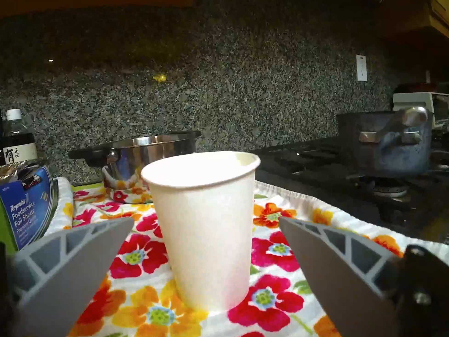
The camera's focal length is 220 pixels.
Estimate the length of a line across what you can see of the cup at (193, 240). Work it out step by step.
True size ≈ 12.2 cm
Endpoints: (188, 305), (202, 152)
Apparent size = √((202 - 188)² + (305 - 152)²) = 154 px
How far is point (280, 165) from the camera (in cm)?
47.4
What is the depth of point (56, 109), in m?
0.520
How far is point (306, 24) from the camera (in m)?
0.747
